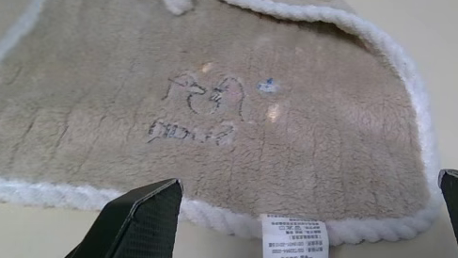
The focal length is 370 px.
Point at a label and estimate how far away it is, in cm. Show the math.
Position in the image: (295, 246)
Edges: (262, 246), (328, 244)
Apparent span = sqrt((328 - 262)^2 + (246 - 244)^2) = 66 px
True span ≈ 2.5 cm
Distance from the camera = focal length * true span / apparent span = 370 * 2.5 / 66 = 14.0 cm
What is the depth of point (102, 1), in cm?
21.2
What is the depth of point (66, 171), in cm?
14.7
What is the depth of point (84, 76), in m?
0.177
